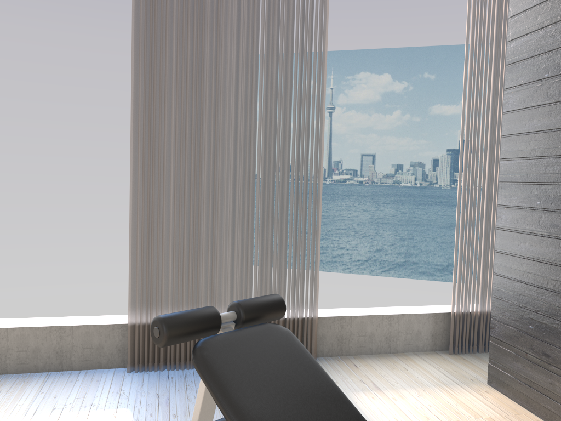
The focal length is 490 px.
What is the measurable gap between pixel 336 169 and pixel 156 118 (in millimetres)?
30073

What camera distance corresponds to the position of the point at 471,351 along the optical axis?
323 centimetres

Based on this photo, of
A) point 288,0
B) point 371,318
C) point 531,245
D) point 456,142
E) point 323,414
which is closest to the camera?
point 323,414

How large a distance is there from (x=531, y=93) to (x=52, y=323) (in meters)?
2.85

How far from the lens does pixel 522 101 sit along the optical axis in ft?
8.21

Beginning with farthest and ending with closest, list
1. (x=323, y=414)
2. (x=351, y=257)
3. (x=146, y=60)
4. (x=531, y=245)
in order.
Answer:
1. (x=351, y=257)
2. (x=146, y=60)
3. (x=531, y=245)
4. (x=323, y=414)

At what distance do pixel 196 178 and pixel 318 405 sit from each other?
177 cm

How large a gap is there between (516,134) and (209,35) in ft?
5.74

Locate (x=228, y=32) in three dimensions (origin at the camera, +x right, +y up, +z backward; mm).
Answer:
(-293, 1005, -2745)

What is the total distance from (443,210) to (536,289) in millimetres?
29494

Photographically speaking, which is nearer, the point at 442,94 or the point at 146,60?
the point at 146,60

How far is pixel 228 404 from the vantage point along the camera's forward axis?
113 centimetres

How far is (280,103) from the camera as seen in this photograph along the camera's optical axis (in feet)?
9.36

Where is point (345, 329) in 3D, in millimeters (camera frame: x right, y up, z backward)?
(415, -759, -3109)

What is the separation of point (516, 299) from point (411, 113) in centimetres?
2987

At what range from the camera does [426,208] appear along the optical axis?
30795 millimetres

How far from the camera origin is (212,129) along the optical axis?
109 inches

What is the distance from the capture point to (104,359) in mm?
2784

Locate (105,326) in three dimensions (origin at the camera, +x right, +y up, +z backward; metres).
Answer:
(-1.00, -0.66, -2.77)

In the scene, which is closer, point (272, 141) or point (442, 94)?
point (272, 141)

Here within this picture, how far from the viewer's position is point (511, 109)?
2.59m

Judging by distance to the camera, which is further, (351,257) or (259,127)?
(351,257)

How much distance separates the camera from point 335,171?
3238 cm
